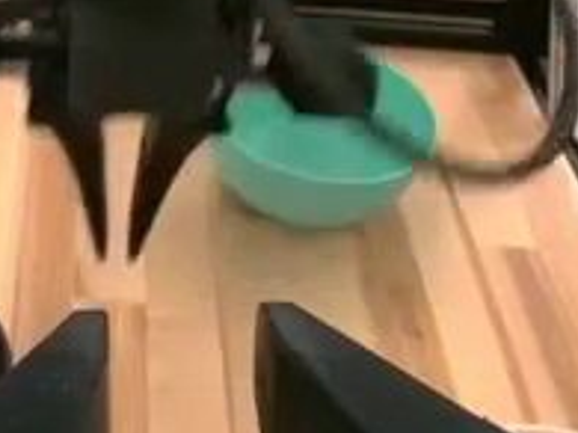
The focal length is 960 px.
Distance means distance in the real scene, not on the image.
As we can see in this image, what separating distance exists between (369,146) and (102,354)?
23.31 inches

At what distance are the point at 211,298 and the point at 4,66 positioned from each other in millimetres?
261

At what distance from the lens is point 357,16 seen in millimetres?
865

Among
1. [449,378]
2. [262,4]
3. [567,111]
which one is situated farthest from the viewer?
[567,111]

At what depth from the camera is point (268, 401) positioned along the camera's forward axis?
0.102m

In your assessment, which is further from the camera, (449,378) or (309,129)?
(309,129)

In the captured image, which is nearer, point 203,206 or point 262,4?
point 262,4

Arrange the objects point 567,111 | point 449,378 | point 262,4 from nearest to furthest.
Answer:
point 262,4, point 449,378, point 567,111

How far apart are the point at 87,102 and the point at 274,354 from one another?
272 millimetres

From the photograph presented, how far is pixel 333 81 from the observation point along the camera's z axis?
380 mm

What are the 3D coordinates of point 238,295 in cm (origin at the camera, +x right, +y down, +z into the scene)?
(-3.3, 4.9, 60.9)

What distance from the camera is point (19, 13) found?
0.359 meters

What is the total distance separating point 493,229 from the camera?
0.709m

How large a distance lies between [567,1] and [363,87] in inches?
19.30

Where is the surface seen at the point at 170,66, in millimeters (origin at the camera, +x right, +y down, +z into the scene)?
(-43, -54, 346)

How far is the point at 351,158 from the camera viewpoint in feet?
2.215

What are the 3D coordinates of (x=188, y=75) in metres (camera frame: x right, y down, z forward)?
(-0.037, -0.051, 0.350)

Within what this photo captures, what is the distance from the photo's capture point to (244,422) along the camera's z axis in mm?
539

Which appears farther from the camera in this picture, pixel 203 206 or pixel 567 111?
pixel 567 111

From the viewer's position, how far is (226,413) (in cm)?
54.0

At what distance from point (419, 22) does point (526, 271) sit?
0.941 ft

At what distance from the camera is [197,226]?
0.647 m

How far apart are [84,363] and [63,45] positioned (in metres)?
0.289
